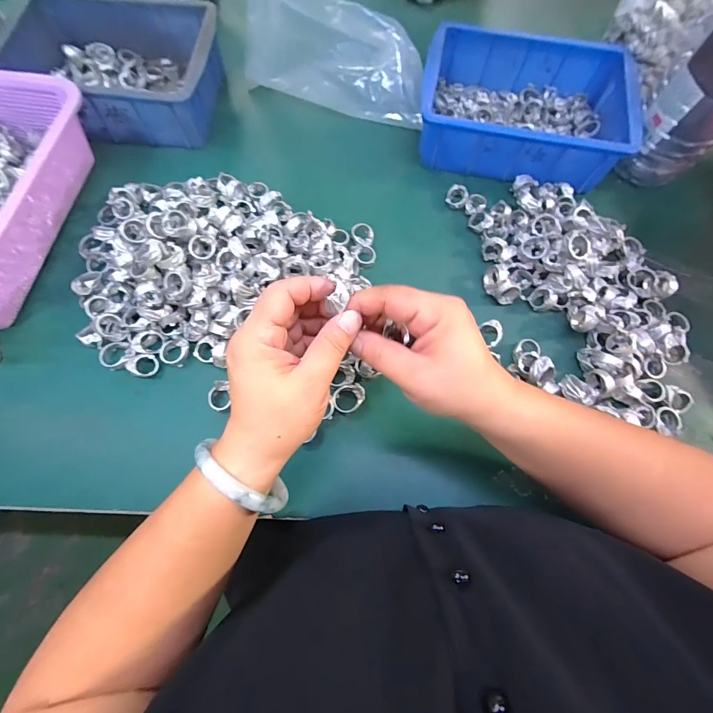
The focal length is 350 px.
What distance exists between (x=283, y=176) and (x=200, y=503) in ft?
1.33

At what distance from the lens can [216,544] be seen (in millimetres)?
213

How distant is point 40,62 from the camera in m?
0.47

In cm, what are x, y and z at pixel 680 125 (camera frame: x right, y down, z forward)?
(35.7, -25.4, 38.6)

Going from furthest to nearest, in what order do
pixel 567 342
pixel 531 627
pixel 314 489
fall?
pixel 567 342
pixel 314 489
pixel 531 627

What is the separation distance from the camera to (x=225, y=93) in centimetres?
49.2

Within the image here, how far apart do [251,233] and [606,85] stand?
48.5 cm

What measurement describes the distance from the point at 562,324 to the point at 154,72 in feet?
2.07

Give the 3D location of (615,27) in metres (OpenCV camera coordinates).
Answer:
(0.328, -0.418, 0.445)

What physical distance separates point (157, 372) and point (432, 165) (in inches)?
15.92

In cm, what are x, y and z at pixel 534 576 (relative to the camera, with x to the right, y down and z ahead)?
(9.7, 12.0, 18.9)

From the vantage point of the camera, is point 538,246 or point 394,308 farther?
point 538,246

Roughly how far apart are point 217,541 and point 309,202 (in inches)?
15.39

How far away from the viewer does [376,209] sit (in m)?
0.44

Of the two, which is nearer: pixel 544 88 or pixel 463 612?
pixel 463 612

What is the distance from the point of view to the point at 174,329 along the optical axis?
35.8 centimetres

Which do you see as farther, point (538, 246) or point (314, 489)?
point (538, 246)

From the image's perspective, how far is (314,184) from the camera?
456 mm

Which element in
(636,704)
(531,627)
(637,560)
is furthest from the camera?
(637,560)

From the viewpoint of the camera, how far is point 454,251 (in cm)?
42.0

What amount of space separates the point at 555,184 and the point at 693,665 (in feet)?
1.48

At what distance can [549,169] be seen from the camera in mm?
420

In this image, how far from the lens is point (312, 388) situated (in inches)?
7.91
